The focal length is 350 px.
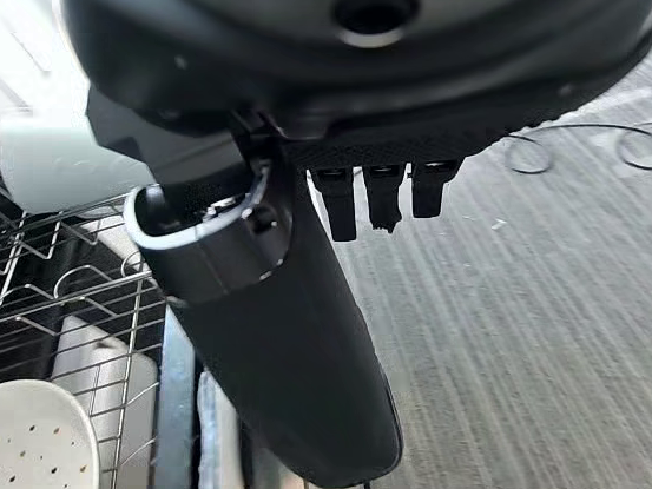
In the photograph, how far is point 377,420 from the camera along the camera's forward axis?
0.098 meters

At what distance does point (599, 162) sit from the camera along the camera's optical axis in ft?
2.710

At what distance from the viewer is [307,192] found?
0.072m

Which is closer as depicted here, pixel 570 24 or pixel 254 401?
pixel 570 24

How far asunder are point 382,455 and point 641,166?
1.014 m

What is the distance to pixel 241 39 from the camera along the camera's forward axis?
0.147 ft

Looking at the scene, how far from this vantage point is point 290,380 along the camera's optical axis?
0.079 metres

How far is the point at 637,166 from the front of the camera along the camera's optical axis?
797mm

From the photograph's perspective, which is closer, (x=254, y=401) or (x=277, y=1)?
(x=277, y=1)

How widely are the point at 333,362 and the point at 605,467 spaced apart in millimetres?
653

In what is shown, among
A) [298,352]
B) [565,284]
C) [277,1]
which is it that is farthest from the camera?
[565,284]

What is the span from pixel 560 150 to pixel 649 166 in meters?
0.181

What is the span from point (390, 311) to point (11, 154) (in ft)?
2.022

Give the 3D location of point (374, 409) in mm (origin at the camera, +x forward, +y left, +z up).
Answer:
(96, -13, -45)

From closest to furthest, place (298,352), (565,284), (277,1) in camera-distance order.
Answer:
1. (277,1)
2. (298,352)
3. (565,284)

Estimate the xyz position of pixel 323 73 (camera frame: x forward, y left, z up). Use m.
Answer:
(0.048, 0.000, 0.023)

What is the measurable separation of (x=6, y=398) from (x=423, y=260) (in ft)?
2.238

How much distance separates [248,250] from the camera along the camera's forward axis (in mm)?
61

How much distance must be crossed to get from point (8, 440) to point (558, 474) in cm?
65.6

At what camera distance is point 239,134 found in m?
0.058

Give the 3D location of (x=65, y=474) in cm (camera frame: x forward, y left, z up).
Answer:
(26.0, 19.2, -17.0)

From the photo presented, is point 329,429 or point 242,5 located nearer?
point 242,5

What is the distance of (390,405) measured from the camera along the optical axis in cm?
11.0
